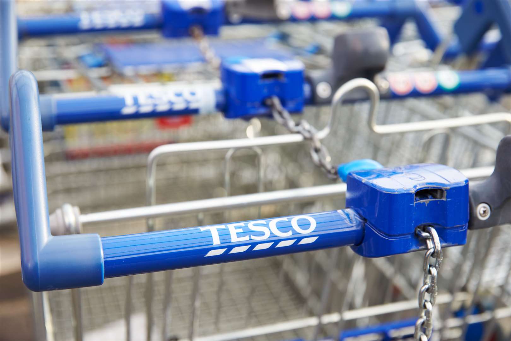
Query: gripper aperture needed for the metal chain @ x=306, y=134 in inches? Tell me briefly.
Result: 0.5 inches or so.
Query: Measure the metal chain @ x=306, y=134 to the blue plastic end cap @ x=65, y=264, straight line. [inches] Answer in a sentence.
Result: They're about 10.0 inches apart.
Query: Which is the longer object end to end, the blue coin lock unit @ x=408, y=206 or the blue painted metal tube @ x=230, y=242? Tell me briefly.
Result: The blue painted metal tube, by longest dimension.
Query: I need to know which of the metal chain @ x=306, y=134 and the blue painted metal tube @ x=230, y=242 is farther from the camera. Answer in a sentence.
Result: The metal chain sits farther back.
